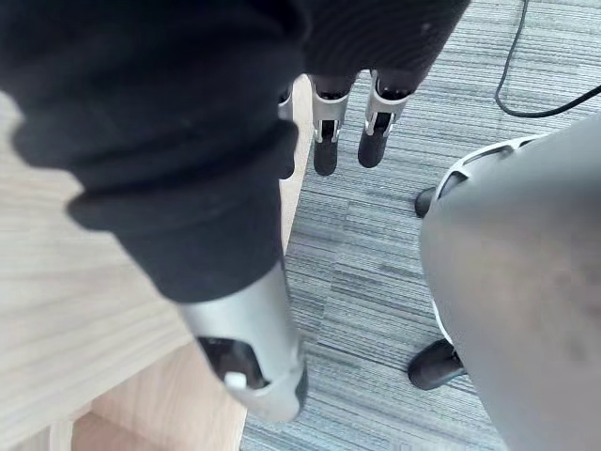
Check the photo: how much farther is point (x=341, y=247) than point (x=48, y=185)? about 0.484m
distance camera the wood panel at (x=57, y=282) about 0.141m
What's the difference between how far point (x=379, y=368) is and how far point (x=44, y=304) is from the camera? about 0.455m
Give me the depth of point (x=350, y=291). about 0.607m
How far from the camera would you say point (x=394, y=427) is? about 0.584m
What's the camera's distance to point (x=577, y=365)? about 0.126m
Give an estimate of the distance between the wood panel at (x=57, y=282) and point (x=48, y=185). about 0.048m
